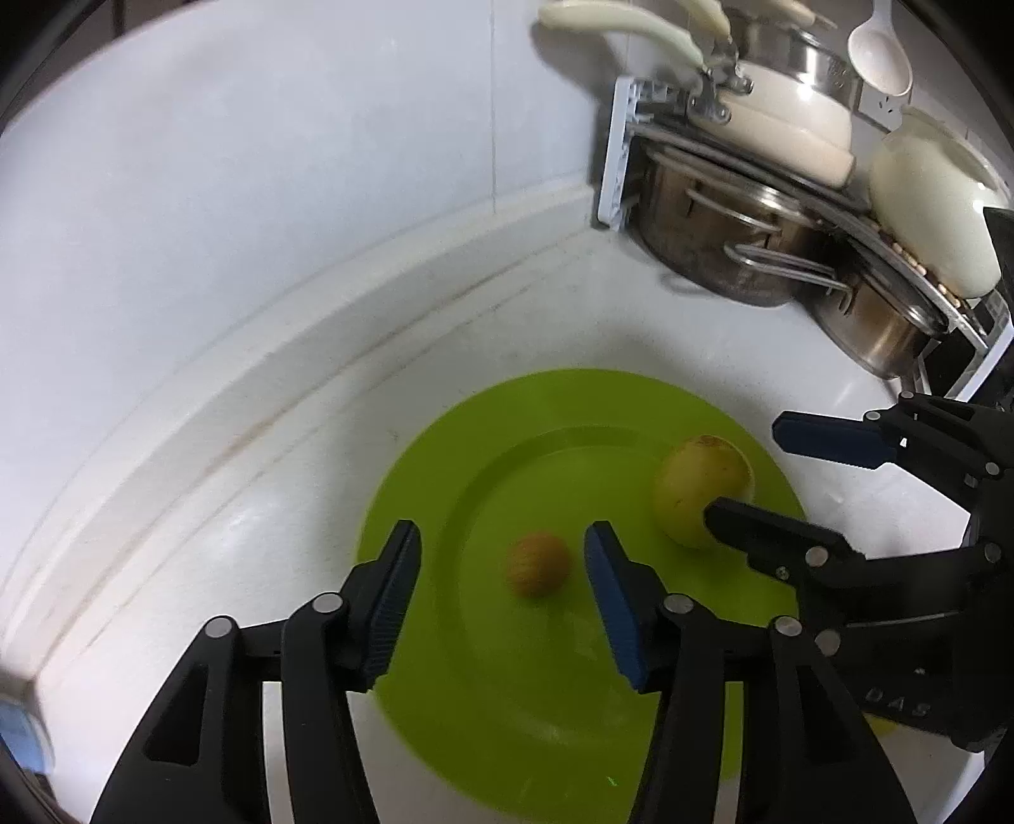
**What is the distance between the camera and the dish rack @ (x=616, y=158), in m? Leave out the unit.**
0.284

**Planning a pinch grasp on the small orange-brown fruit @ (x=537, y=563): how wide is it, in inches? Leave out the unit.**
1.1

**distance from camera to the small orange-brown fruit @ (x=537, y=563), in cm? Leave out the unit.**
14.6

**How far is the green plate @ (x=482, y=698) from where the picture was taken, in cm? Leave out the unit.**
12.8

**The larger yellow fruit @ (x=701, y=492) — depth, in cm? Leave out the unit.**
14.3

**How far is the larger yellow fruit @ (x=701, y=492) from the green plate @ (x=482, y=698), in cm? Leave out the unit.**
12.1

